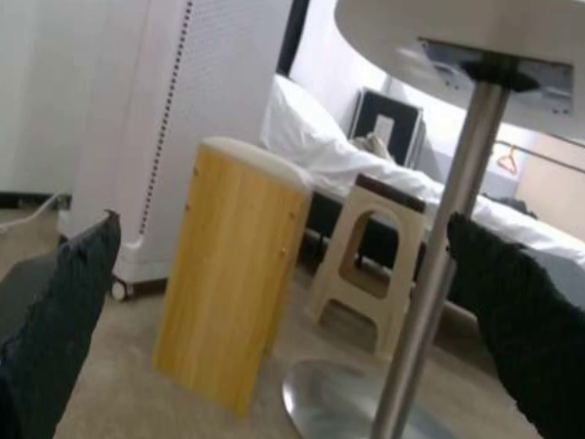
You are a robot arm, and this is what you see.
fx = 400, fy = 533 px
From where this photo was taken, how far away is the point at (123,185) (millimeters)? A rough figure will do. Leave out the unit. 1028
Work out how far the point at (288,134) is from the camera's viewpoint. Report lengths in millimeters. A rough figure will do. Leave out the unit. 2119
camera distance: the point at (485,25) less than the point at (65,278)? no
How far is the point at (136,40) from me, looking through this camera (millimeters)? A rough figure will do. Leave out the unit. 1006
Camera-wise, the point at (450,374) or the point at (34,226), which is closer? point at (34,226)
how far is the point at (288,134) from the point at (450,374) in real life
Report lengths in millimeters. A rough figure will do. Leave out the unit. 1132
